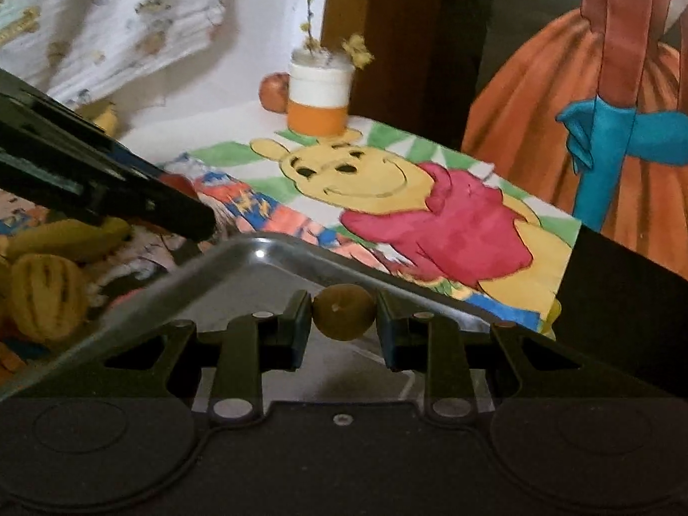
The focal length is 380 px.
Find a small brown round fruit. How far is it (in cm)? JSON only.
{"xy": [344, 312], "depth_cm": 13.4}
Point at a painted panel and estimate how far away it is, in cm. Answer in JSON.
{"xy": [640, 90], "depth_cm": 42.4}
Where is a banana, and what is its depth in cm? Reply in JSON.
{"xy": [64, 238], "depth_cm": 20.0}
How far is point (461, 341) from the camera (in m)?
0.083
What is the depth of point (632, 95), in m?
0.435
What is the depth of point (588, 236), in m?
0.556
